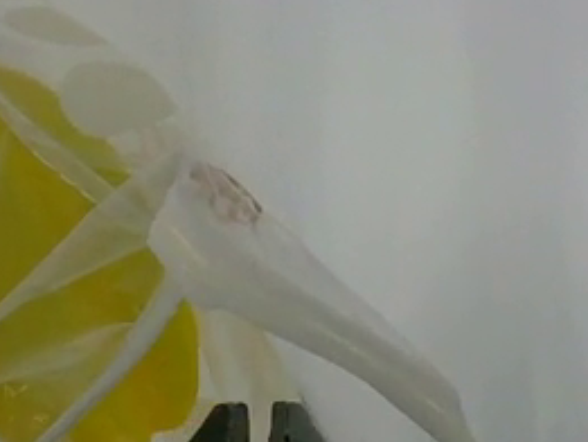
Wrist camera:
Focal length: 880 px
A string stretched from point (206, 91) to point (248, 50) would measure 2 centimetres.
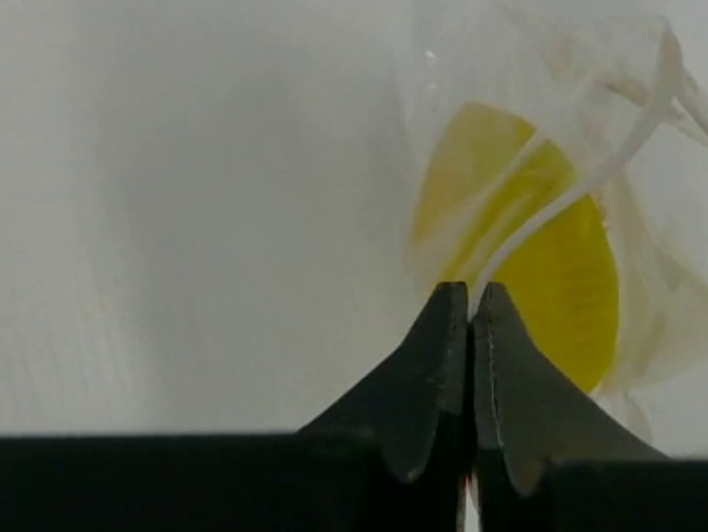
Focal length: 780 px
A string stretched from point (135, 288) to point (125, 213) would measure 3 centimetres.
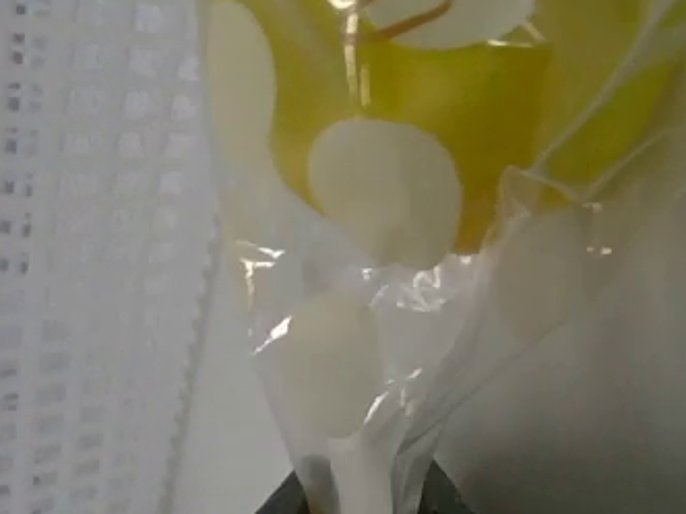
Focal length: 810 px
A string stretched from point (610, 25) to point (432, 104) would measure 2 centimetres.
